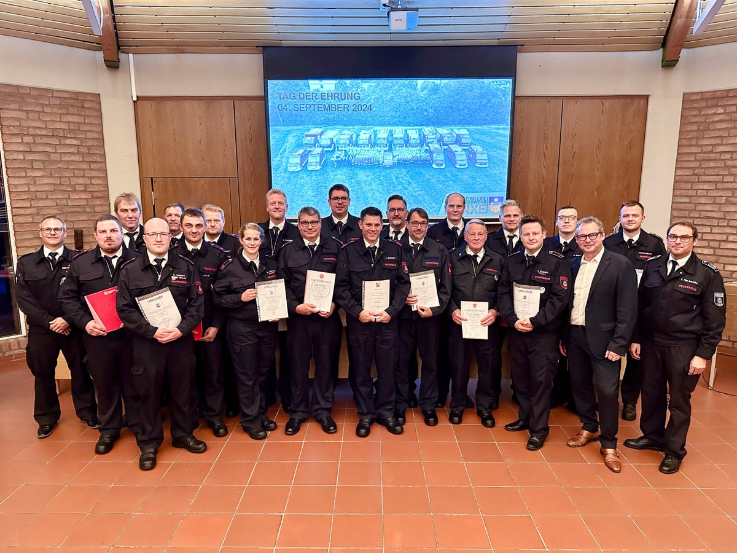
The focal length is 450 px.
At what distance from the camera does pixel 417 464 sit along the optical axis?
3396 mm

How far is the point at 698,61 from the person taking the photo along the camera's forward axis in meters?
6.02

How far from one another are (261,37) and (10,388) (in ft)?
17.0

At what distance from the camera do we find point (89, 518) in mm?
2828

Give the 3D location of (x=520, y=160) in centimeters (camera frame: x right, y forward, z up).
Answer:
(219, 647, 167)

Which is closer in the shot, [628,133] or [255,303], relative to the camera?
[255,303]

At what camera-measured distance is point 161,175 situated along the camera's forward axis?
6477 millimetres

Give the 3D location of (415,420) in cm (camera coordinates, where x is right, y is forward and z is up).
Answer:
(43, 409, -131)

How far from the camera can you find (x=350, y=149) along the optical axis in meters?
6.41

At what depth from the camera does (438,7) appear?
5664 millimetres

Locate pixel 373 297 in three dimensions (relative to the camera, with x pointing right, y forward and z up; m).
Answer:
(0.04, 3.70, -0.17)

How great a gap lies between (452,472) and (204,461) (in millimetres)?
1892

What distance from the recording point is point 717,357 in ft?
18.2

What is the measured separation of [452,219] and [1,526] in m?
4.25

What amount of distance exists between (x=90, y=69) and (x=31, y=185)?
1.78m

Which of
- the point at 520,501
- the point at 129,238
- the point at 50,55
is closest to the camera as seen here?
the point at 520,501

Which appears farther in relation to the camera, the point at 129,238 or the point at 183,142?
the point at 183,142

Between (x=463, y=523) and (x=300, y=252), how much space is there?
231 centimetres

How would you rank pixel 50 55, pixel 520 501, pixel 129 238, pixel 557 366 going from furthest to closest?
pixel 50 55, pixel 129 238, pixel 557 366, pixel 520 501

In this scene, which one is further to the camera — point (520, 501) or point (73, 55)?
point (73, 55)

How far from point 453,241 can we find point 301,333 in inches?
75.5

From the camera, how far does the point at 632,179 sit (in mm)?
6426

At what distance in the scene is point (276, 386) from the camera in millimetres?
4539
